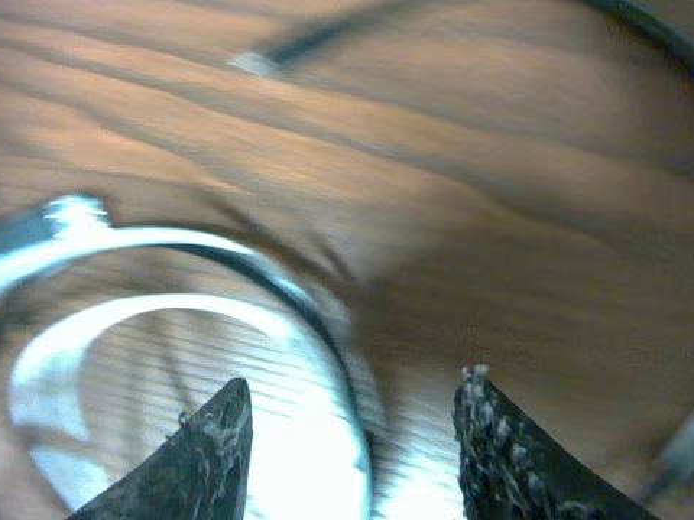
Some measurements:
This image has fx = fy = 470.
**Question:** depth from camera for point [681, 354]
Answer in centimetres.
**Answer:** 11.4cm.

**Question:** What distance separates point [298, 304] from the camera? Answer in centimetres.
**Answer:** 13.9cm.

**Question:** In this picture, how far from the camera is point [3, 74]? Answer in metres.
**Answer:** 0.173m.

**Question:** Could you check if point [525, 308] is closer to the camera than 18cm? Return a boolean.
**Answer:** True

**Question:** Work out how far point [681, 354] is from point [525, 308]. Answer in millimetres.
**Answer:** 38mm.

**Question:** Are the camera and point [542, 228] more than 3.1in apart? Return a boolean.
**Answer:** True

